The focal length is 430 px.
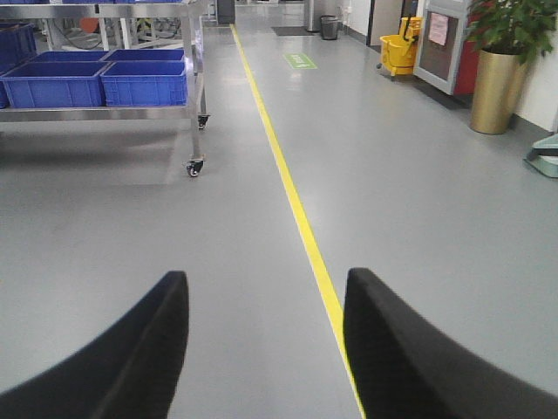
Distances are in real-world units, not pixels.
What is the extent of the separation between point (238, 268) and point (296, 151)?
116.3 cm

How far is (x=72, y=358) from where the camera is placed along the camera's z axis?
73 millimetres

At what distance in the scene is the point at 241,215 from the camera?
79.74 inches

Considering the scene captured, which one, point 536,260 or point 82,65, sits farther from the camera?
point 82,65

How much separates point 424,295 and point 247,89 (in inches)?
106.26

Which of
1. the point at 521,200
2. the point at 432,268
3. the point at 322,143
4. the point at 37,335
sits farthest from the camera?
the point at 322,143

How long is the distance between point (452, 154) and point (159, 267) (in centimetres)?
191.7

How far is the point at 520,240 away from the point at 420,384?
2110 mm

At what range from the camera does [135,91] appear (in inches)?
85.53

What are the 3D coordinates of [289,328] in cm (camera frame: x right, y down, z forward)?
(6.4, 45.3, 142.0)

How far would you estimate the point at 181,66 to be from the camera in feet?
7.863

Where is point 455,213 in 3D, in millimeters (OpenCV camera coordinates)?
(889, 108, 2071)

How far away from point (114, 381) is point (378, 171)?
2.463 m

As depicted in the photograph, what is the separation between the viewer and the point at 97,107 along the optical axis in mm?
2157

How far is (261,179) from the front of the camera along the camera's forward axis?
92.26 inches

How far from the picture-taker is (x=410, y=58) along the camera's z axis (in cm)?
397.1

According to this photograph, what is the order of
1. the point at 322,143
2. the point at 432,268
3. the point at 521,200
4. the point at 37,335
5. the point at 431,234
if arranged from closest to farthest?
1. the point at 37,335
2. the point at 432,268
3. the point at 431,234
4. the point at 521,200
5. the point at 322,143

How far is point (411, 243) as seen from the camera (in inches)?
72.66

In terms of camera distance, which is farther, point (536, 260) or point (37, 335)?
point (536, 260)

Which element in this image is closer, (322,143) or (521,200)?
(521,200)

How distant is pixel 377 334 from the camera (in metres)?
0.096

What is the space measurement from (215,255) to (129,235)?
41.2 cm

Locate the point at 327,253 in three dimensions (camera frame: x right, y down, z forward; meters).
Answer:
(0.239, 0.258, 1.774)
